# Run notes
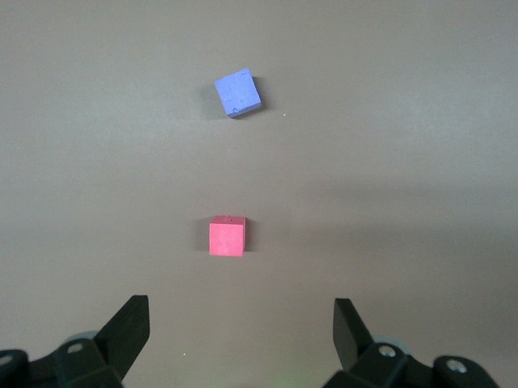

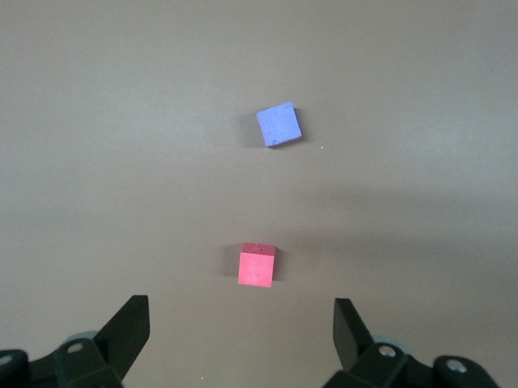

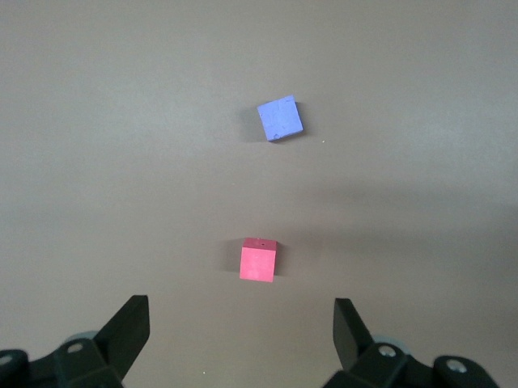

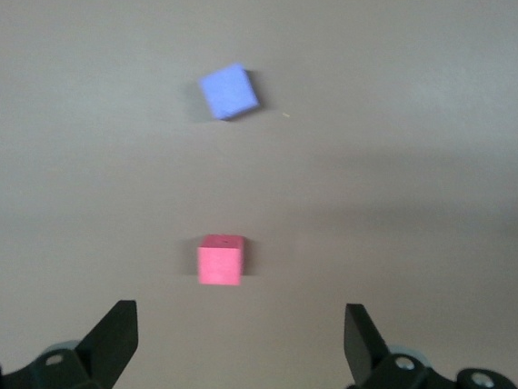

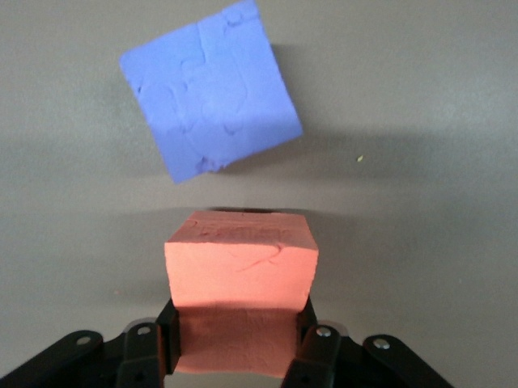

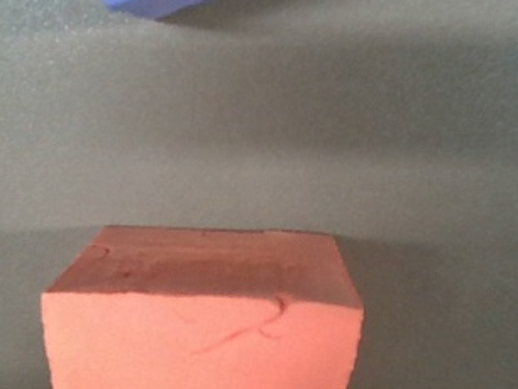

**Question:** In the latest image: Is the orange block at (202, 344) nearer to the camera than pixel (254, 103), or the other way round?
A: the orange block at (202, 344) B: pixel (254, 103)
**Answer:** A: the orange block at (202, 344)

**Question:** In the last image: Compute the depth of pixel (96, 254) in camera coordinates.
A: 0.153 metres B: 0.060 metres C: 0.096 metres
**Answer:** A: 0.153 metres

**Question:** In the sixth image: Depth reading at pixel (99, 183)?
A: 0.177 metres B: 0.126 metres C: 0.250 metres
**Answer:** A: 0.177 metres

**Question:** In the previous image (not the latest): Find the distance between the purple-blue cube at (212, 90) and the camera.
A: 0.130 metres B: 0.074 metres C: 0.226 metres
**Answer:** A: 0.130 metres

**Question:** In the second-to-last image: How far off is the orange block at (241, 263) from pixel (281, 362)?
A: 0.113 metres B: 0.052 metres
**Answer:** B: 0.052 metres

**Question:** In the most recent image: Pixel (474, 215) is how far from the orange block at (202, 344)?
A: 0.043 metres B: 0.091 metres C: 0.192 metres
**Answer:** B: 0.091 metres

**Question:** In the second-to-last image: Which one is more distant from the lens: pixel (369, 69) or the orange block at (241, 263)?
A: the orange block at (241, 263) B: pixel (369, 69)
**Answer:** B: pixel (369, 69)

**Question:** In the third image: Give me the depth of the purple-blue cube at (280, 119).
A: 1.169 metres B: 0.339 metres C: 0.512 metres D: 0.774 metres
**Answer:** C: 0.512 metres

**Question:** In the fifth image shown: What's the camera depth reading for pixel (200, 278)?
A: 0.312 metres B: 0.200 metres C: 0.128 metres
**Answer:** C: 0.128 metres

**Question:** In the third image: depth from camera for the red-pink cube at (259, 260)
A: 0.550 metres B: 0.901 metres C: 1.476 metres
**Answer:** A: 0.550 metres

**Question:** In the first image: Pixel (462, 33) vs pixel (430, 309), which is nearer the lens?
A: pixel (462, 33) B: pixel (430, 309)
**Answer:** A: pixel (462, 33)

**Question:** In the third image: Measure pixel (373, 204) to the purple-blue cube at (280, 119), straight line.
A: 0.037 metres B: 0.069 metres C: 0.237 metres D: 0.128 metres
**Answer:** C: 0.237 metres

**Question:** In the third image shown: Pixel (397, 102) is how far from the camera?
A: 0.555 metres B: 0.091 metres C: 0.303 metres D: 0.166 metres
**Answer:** A: 0.555 metres

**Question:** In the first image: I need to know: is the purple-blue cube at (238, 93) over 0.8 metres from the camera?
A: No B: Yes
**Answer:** A: No

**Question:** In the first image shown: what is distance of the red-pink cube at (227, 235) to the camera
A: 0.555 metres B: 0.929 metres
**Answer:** A: 0.555 metres

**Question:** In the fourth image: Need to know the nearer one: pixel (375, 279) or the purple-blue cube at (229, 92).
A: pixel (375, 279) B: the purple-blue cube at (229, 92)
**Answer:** B: the purple-blue cube at (229, 92)

